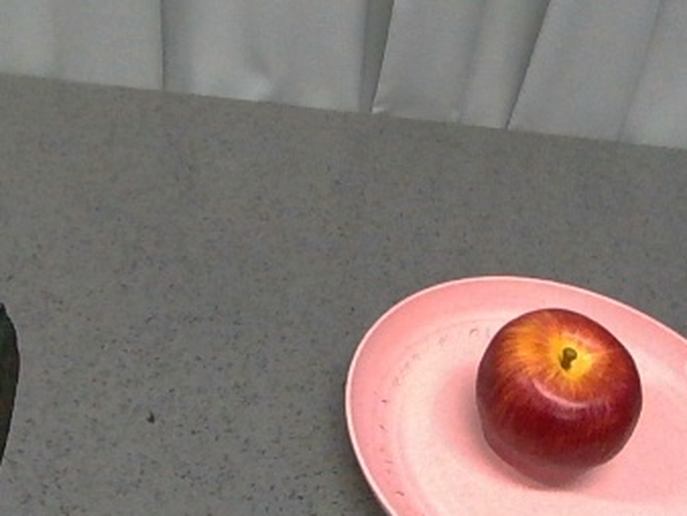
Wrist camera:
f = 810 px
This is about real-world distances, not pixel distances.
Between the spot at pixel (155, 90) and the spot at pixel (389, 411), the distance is 0.43 metres.
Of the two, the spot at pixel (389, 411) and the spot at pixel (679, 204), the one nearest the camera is the spot at pixel (389, 411).
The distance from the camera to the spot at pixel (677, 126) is 0.76 metres.
